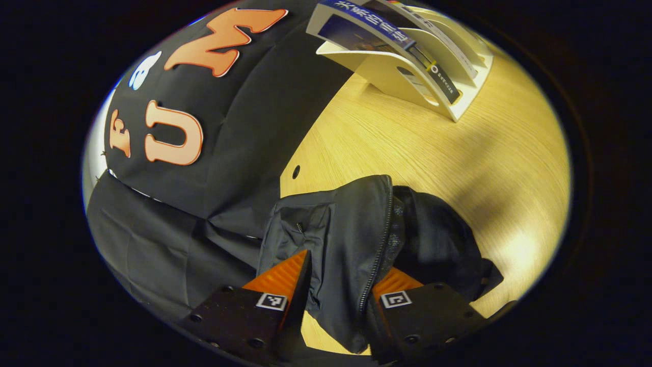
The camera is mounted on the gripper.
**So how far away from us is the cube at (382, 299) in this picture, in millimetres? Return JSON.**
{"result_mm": null}

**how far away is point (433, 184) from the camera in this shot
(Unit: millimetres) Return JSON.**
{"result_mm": 176}

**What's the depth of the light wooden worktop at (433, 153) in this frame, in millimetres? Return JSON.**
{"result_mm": 187}

